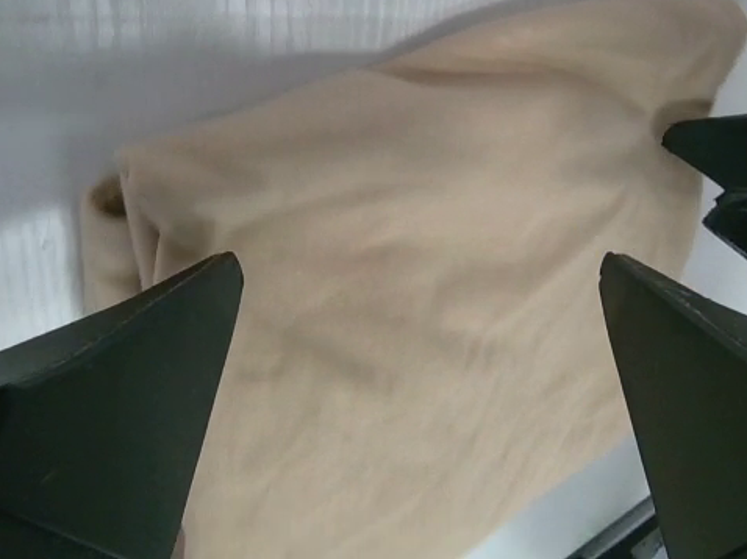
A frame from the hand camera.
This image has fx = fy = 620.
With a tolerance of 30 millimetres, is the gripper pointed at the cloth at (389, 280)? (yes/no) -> No.
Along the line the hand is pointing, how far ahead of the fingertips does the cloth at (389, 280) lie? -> About 0.027 metres along the axis.
